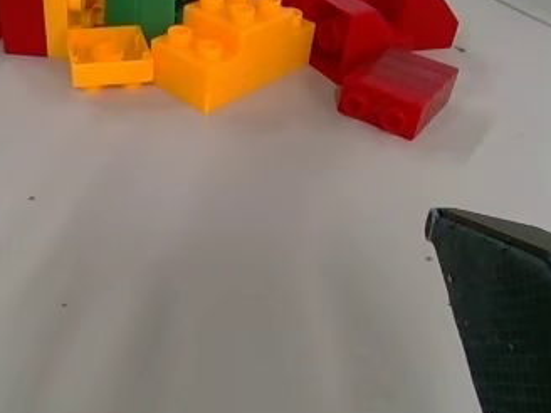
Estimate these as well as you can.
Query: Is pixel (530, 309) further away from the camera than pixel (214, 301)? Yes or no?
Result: No
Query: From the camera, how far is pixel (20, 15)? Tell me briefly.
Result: I'd estimate 25.2 centimetres.
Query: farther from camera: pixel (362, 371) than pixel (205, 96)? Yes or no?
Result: No
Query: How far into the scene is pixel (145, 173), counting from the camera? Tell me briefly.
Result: The depth is 21.5 centimetres.
